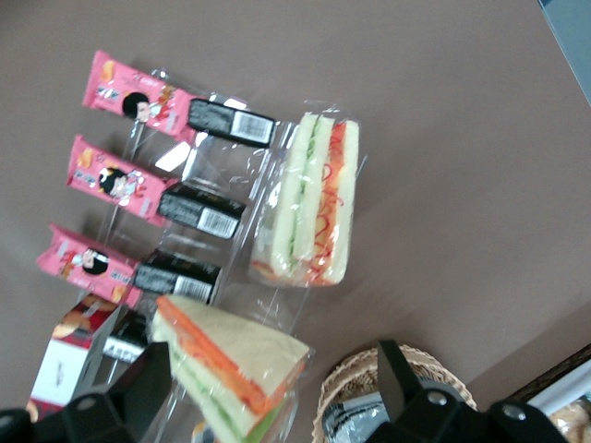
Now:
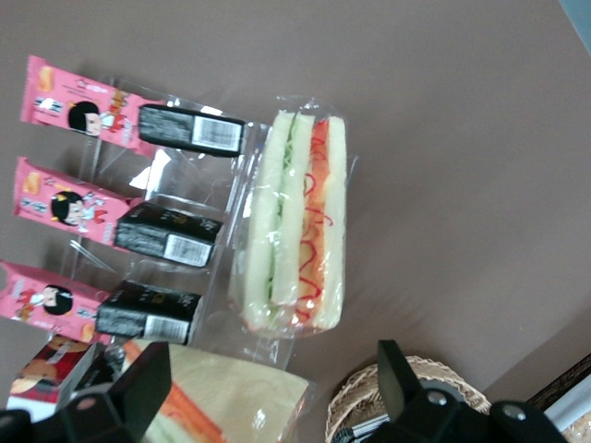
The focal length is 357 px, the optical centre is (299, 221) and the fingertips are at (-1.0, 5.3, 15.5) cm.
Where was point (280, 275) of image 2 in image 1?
[301, 237]
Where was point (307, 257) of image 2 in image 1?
[321, 227]
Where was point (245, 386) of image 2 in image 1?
[257, 340]
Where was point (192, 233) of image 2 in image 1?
[223, 209]
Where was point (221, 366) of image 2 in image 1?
[237, 324]
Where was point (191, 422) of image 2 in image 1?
[213, 360]
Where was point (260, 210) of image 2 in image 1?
[287, 188]
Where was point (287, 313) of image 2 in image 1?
[304, 267]
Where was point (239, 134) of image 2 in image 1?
[270, 129]
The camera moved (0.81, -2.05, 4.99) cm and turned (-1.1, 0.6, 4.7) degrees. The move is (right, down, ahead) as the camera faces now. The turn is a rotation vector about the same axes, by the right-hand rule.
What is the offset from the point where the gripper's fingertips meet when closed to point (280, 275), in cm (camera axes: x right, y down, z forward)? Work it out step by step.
In image 1: (301, 237)
Lens distortion: small
With the camera's turn undone = (301, 237) rotated by (1.1, -0.6, -4.7) degrees = (298, 230)
Shift in y = 230 − 275 = -45 px
Pixels from centre = 230 − 221 = 9 px
Depth = (focal length × move down − pixels from centre × move ahead) / shift = (357 × (-2.05) − 9 × 4.99) / (-45) = (-731.85 − 44.91) / (-45) = -776.76 / (-45) = 17.3 cm
Right of the camera = (x − centre x) × depth / focal length = (280 − 299) × 17.3 / 357 = -0.9 cm
Down from the camera = (y − centre y) × depth / focal length = (275 − 221) × 17.3 / 357 = 2.6 cm
From the fingertips = (right, down, depth) − fingertips = (-0.9, 2.6, 17.3) − (-1.0, 5.3, 15.5) = (0.1, -2.7, 1.8) cm
Between the fingers? no
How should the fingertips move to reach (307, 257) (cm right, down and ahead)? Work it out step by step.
In image 1: (321, 227)
Lens distortion: small
With the camera's turn undone = (321, 227) rotated by (1.1, -0.6, -4.7) degrees = (317, 218)
Shift in y = 218 − 257 = -39 px
Pixels from centre = 218 − 221 = -3 px
Depth = (focal length × move down − pixels from centre × move ahead) / shift = (357 × (-2.05) − (-3) × 4.99) / (-39) = (-731.85 − (-14.97)) / (-39) = -716.88 / (-39) = 18.4 cm
Right of the camera = (x − centre x) × depth / focal length = (307 − 299) × 18.4 / 357 = 0.4 cm
Down from the camera = (y − centre y) × depth / focal length = (257 − 221) × 18.4 / 357 = 1.9 cm
From the fingertips = (right, down, depth) − fingertips = (0.4, 1.9, 18.4) − (-1.0, 5.3, 15.5) = (1.4, -3.4, 2.9) cm
Between the fingers? no
